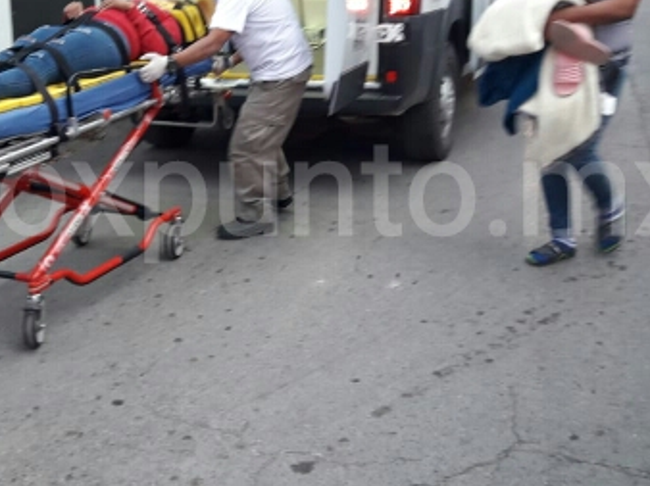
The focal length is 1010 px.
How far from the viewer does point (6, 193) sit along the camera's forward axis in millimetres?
4398

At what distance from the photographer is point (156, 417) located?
3.51 metres

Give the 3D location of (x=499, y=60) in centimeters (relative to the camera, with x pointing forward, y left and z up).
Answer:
(471, -80, 84)

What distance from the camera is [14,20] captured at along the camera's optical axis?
547 centimetres

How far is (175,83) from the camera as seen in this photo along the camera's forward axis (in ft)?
16.0

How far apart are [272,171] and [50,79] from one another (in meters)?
1.60

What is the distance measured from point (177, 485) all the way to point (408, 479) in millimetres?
698

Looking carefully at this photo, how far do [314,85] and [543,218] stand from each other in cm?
146

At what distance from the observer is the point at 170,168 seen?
687 centimetres

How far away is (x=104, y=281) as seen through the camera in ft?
15.9

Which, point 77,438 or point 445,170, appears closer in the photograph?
point 77,438

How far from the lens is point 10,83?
12.7 ft

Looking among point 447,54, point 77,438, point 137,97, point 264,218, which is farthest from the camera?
point 447,54

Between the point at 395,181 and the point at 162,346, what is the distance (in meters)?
2.72

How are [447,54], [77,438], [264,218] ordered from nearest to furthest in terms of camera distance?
1. [77,438]
2. [264,218]
3. [447,54]

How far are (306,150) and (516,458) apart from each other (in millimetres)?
4200

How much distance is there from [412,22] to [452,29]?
49.7 inches

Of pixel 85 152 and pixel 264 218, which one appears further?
pixel 85 152

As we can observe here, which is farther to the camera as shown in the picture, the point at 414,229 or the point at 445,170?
the point at 445,170

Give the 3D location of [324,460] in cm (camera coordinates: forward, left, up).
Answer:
(324, 1, -68)

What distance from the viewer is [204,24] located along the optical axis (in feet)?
17.7

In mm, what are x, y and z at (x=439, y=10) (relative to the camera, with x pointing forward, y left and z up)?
(6087, -685, 1398)

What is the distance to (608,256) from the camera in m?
5.07
